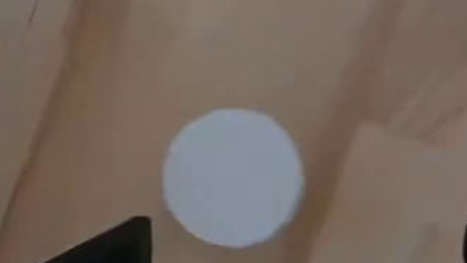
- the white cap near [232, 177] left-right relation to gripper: left
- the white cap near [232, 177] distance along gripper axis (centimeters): 4.0
